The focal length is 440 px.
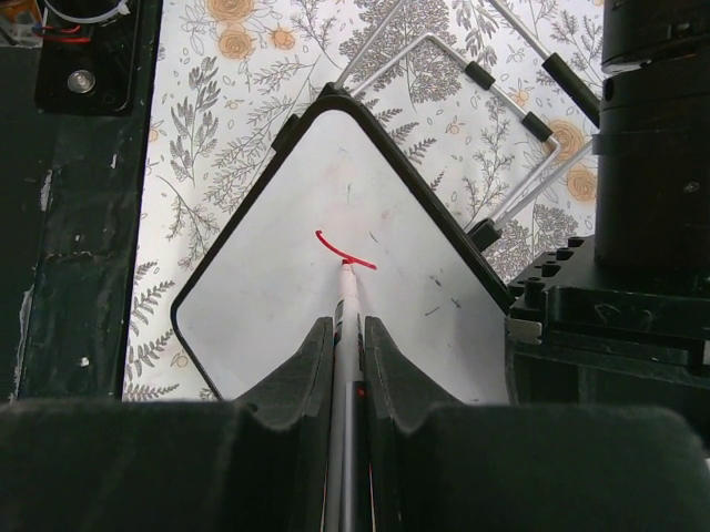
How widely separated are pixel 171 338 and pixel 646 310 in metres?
0.282

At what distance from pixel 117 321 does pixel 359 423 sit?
0.270 meters

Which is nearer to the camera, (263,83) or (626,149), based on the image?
(626,149)

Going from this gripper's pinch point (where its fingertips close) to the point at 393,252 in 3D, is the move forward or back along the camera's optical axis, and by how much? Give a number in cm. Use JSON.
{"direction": "forward", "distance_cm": 3.2}

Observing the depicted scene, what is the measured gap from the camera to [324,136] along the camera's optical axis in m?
0.184

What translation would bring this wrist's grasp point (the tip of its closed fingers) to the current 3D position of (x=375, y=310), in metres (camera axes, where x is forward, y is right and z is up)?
(0.044, 0.010, 0.001)

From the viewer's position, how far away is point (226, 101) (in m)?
0.344

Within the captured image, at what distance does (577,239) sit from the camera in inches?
6.53

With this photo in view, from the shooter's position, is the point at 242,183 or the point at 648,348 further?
the point at 242,183

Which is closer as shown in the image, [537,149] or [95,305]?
[95,305]

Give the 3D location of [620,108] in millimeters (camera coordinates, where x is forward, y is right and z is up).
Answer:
(114, 70, 43)

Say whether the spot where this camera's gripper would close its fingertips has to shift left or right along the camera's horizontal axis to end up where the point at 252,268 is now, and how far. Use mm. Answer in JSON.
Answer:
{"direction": "left", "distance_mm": 53}

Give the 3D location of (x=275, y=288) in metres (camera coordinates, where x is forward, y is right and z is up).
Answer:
(0.227, -0.041, -0.009)

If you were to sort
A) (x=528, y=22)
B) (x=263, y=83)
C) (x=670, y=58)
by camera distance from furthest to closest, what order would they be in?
(x=528, y=22) → (x=263, y=83) → (x=670, y=58)

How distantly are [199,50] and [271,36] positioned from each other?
0.060 metres

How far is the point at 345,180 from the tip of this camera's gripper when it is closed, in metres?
0.068

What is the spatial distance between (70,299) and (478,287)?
0.933 ft

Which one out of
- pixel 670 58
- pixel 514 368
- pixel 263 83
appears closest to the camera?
pixel 670 58

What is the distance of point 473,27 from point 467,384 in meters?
0.335

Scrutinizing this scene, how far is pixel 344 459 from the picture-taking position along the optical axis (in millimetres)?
84

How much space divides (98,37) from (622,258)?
399 millimetres

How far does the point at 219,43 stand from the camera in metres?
0.355

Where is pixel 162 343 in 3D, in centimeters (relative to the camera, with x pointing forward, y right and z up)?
(30.1, -13.4, -5.0)

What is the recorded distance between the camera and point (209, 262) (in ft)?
0.830

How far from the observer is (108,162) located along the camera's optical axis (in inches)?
12.93

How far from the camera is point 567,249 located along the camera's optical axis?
15.3cm

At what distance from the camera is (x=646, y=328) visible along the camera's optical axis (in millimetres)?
106
